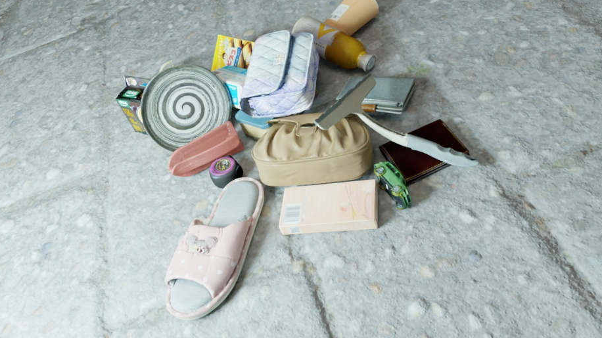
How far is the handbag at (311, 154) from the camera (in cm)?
104.7
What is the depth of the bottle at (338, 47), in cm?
126.3
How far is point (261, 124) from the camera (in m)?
1.161
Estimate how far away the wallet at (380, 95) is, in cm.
114.4
